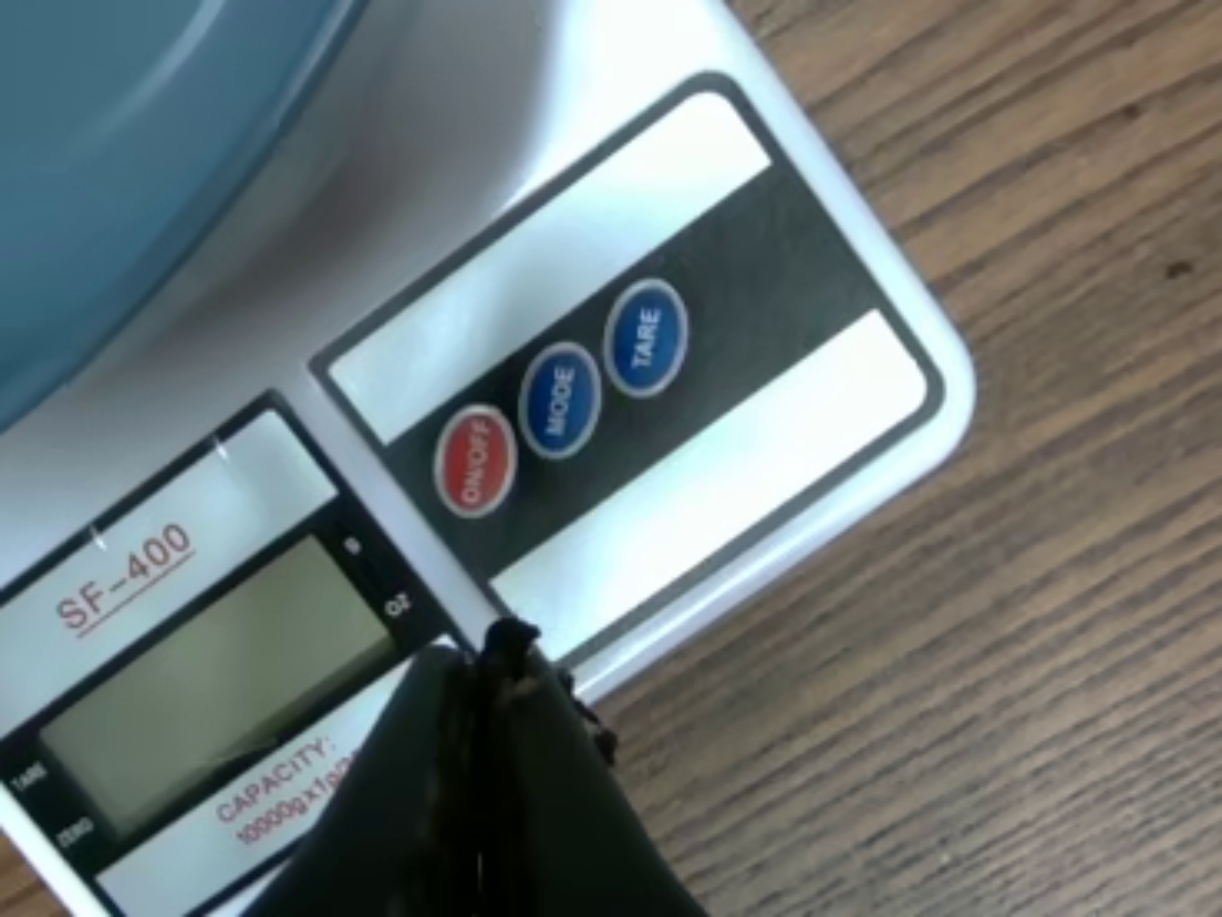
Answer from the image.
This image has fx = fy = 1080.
What's the display seen at column 194, row 712's width in cm?
2.2 cm
Check the length of the display seen at column 194, row 712. (in cm)
5.0 cm
How far from the camera would you say the white scale seen at column 546, row 363 is in cm?
14.6 cm
Camera distance of the display seen at column 194, row 712 in cm?
15.4 cm
